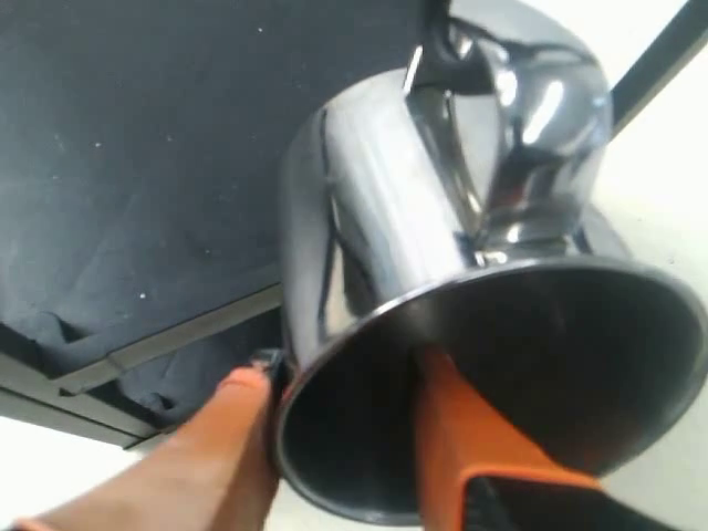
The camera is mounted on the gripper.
Q1. Seen in this image, does the mug at column 443, row 220 lie left or right of the gripper?
A1. right

Q2. From the viewpoint of the camera, is the mug at column 443, row 220 to the right or left of the dark tray at column 133, row 133?
A2. right

Q3. To reach the mug at column 443, row 220, which is stationary, would the dark tray at column 133, row 133 move closer to the camera or farther from the camera?
A3. closer

Q4. In this image, which way should the gripper move vertically to get closer to the dark tray at column 133, row 133? Answer up or down.
A4. up

Q5. To land on the dark tray at column 133, row 133, should the mug at column 443, row 220 move up or down on screen?
A5. up

